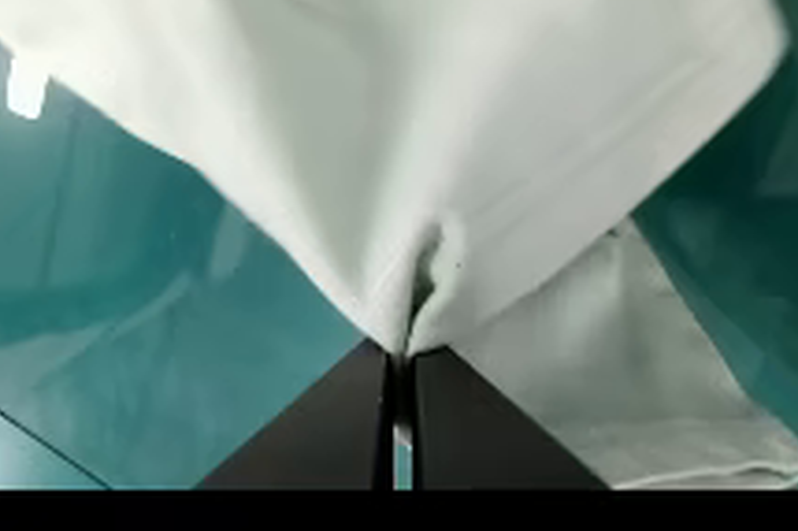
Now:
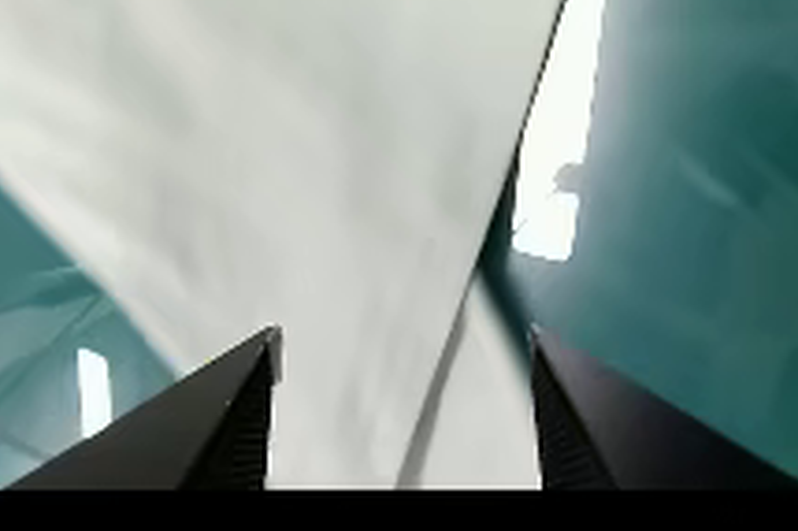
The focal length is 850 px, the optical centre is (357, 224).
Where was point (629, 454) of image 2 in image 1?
on the gripper
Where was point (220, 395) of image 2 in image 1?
on the gripper
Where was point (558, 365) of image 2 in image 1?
on the gripper
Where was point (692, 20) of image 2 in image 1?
out of view
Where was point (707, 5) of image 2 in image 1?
out of view
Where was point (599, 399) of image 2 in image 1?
on the gripper
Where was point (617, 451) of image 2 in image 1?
on the gripper
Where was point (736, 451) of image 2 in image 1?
on the gripper
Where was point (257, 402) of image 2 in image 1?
on the gripper
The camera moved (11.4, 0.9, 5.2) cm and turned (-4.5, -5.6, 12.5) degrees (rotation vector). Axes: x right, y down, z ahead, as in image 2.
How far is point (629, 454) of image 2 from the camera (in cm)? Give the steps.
In image 1: it moves with the camera, so can't triangulate
Estimated depth ~ 12.3 cm
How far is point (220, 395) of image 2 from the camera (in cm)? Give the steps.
In image 1: it moves with the camera, so can't triangulate
Estimated depth ~ 13.3 cm
